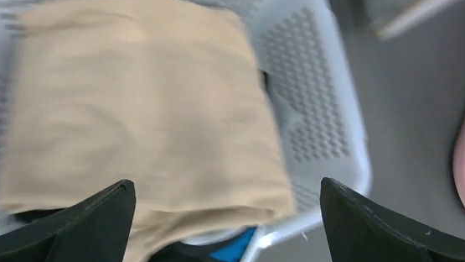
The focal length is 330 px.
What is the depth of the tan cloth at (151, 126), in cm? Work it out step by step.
Real span ≈ 22.5 cm
Edge pixels: (3, 164), (265, 97)
Span in pixels = √((265 - 3)² + (164 - 97)²) = 270 px
Distance = focal length · real span / span in pixels = 330 · 22.5 / 270 = 27.5 cm
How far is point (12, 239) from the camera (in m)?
0.081
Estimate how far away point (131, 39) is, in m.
0.284
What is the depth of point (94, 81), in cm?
26.0
